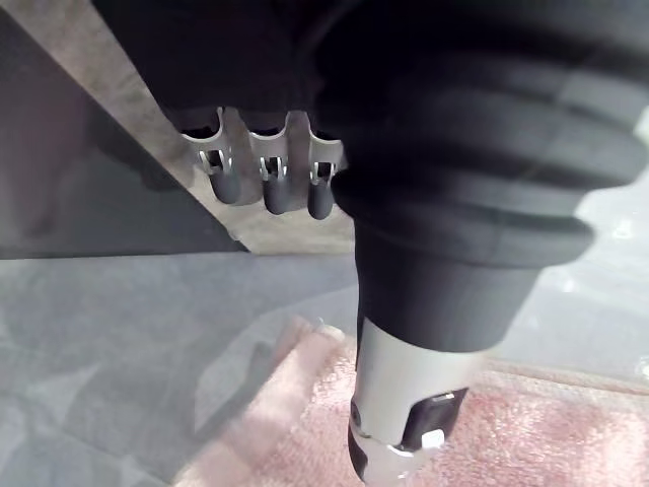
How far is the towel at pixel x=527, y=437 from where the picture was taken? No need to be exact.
Around 14 centimetres.
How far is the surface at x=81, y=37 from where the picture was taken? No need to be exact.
Around 9 centimetres.
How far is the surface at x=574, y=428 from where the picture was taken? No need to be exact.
Around 14 centimetres.
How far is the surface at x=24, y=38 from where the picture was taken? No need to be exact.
Around 9 centimetres.
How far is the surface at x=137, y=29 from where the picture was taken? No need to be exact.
Around 6 centimetres.
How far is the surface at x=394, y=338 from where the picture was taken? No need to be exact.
Around 7 centimetres.
